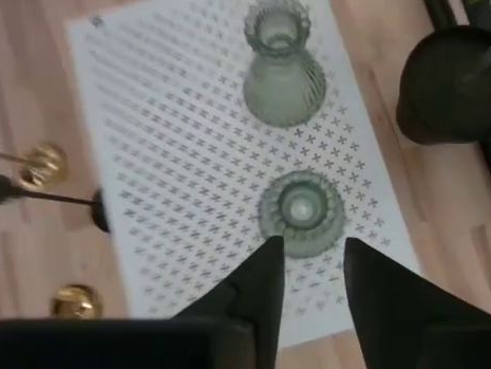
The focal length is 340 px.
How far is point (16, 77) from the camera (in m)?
0.47
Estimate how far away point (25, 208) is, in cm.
44.5
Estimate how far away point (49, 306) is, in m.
0.43
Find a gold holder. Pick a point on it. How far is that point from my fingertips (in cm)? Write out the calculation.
Where the fingertips would meet: pixel (317, 250), depth ≈ 10.9 cm
Gold holder: pixel (43, 170), depth ≈ 43.7 cm
Forward = object depth − fingertip depth = 43.7 − 10.9 = 32.8 cm
Right of the fingertips ≈ -32.0 cm
Down from the fingertips ≈ -4.6 cm
Straight-line distance = √(forward² + right² + down²) = √(32.8² + (-32.0)² + (-4.6)²) = 46.1 cm
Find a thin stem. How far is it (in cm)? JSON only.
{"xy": [3, 157], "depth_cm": 44.5}
